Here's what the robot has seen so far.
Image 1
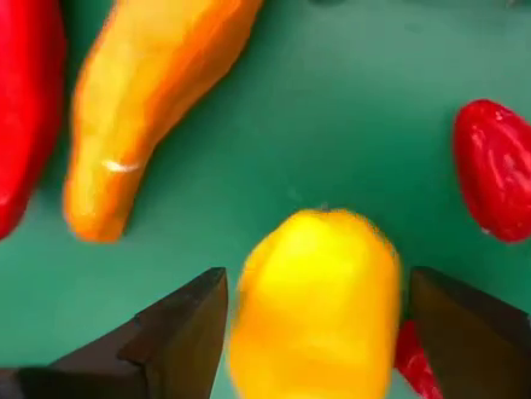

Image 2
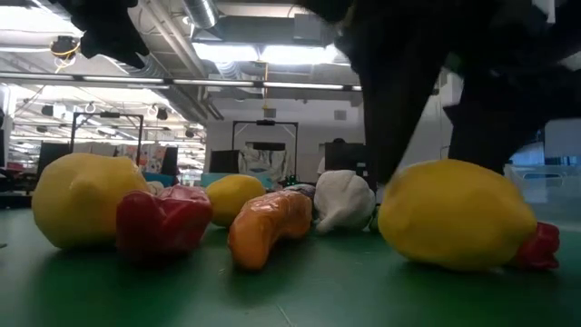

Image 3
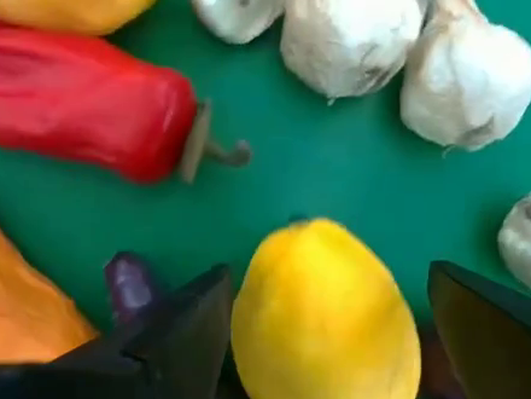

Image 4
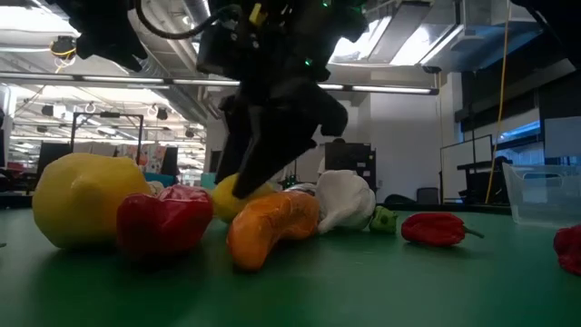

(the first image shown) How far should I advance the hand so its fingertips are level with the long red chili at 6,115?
3.5 centimeters.
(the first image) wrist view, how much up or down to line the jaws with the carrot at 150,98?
Up: 4.9 centimeters.
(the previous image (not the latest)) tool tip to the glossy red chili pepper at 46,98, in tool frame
Left: 7.6 centimeters / up: 4.9 centimeters / forward: 1.4 centimeters.
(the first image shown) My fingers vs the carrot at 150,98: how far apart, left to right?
Left: 5.0 centimeters.
